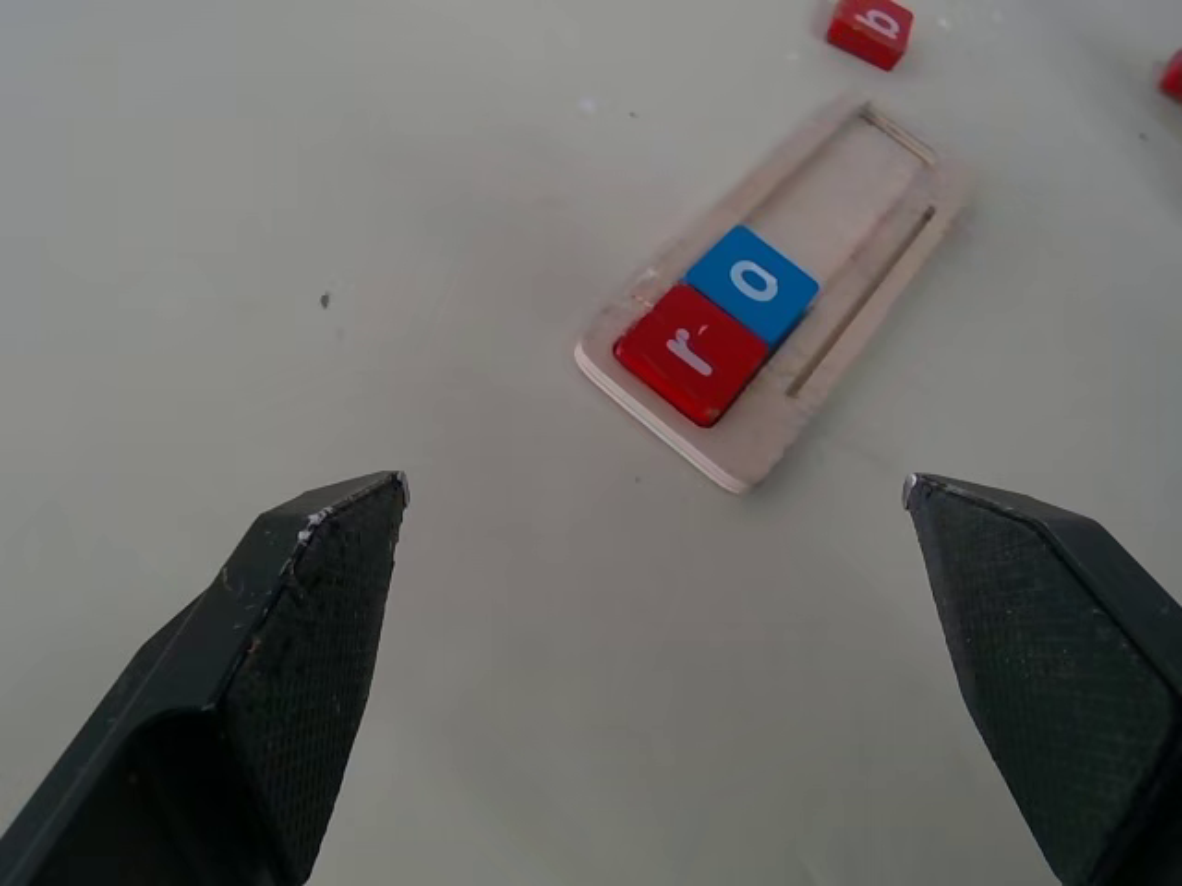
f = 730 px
[request] teleop here, will the blue block fit between the pads at 2 cm open?
[reply] No
[request] From this vantage point, how far off is the blue block?
[reply] Approx. 20.0 cm
